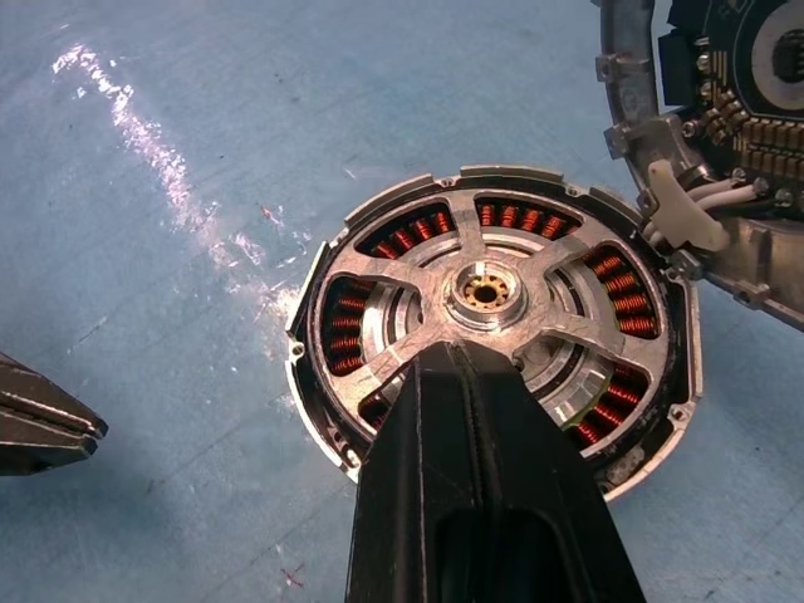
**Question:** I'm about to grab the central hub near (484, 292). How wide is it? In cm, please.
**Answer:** 1.7 centimetres or so.

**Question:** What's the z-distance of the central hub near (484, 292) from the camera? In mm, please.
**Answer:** Roughly 116 millimetres.

